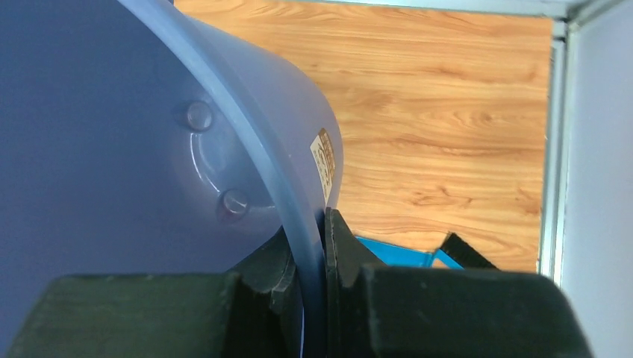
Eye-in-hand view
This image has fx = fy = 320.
Seen from the camera, the surface at <259, 150> lies at a depth of 8.1 cm.
Between the surface at <180, 200> and the surface at <85, 174>, the one more in the foreground is the surface at <85, 174>.
The distance separating the surface at <329, 88> and the surface at <428, 83> is roughly 14.3 cm.
The straight-line distance between the surface at <596, 334> and the surface at <353, 101> is 45.4 cm.
As the crow flies, the surface at <259, 150> to the surface at <85, 174> is 13.4 cm.
